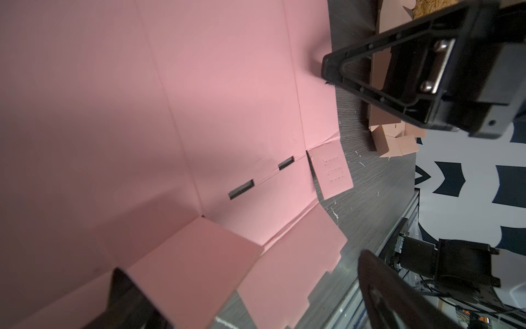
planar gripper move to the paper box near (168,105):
Left by 4.6 cm, then up by 6.9 cm.
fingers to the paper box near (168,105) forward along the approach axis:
2.5 cm.
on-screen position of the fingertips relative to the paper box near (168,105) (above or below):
Below.
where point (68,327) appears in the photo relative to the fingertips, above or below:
Below.
